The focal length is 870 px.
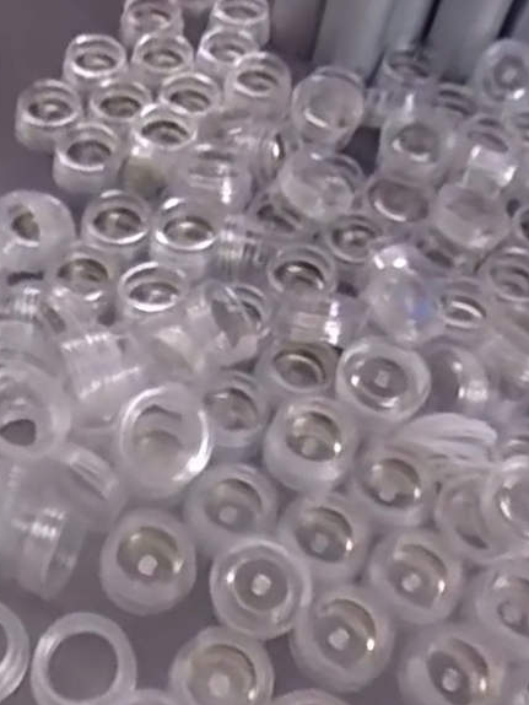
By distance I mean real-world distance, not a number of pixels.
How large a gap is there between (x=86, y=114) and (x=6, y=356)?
0.28 meters

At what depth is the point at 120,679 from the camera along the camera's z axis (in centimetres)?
51.8

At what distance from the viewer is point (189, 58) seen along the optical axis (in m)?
0.84

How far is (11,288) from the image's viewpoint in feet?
2.05

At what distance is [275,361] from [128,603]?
0.21 meters

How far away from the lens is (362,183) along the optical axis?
784 millimetres

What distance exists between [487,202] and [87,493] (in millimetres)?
409

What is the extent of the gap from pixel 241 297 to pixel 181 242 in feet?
0.26

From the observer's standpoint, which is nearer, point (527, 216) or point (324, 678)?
point (324, 678)

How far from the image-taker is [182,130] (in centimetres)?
77.2

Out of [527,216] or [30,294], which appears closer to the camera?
[30,294]

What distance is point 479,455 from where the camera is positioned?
0.61 meters

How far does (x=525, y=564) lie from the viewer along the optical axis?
59.6 centimetres

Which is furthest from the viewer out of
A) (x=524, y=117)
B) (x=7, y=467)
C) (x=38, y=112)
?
(x=524, y=117)

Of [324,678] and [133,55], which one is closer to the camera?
[324,678]

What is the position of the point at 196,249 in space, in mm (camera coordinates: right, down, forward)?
(-54, -81, 689)

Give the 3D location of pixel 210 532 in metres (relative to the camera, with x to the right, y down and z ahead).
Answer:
(-0.037, 0.120, 0.577)

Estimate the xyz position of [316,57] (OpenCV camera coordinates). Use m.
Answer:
(0.054, -0.318, 0.947)

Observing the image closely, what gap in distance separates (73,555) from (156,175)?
12.54 inches

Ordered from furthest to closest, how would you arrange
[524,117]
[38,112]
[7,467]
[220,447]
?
[524,117], [38,112], [220,447], [7,467]

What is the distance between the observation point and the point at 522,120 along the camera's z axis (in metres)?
0.85

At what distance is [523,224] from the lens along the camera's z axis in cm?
77.9

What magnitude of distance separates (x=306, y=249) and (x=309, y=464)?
197mm
